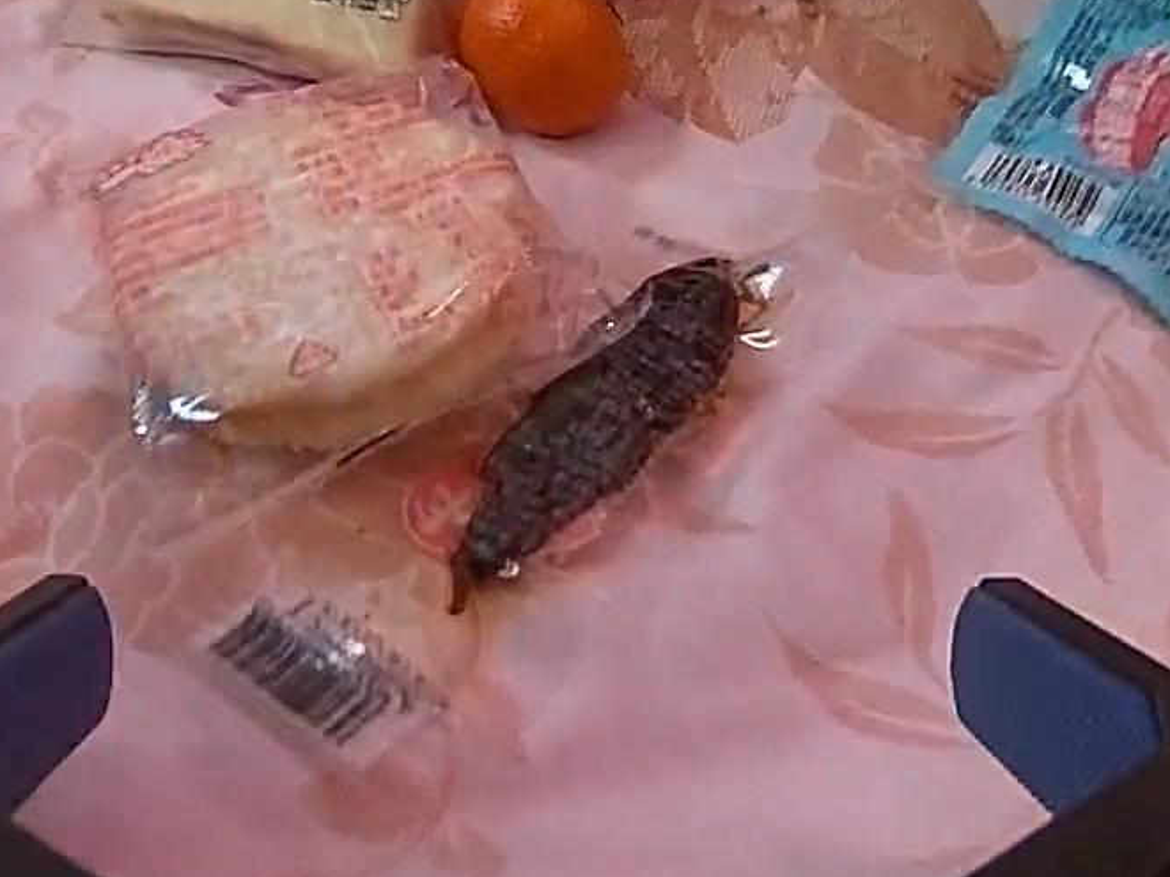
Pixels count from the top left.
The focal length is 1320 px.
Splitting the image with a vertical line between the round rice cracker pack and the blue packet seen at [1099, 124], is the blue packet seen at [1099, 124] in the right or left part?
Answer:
Right.
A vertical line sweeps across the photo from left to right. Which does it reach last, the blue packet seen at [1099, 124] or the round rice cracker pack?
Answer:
The blue packet.
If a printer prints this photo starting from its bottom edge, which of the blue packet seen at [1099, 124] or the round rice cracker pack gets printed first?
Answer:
The round rice cracker pack.
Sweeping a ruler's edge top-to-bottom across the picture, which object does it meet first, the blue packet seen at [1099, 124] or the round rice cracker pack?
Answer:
The blue packet.
